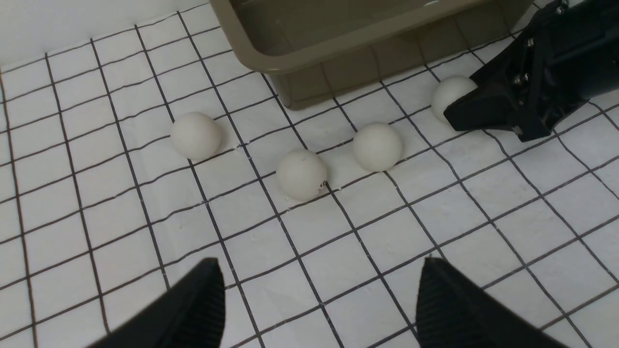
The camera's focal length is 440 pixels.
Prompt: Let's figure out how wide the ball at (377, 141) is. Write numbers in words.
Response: Thirty-nine millimetres.

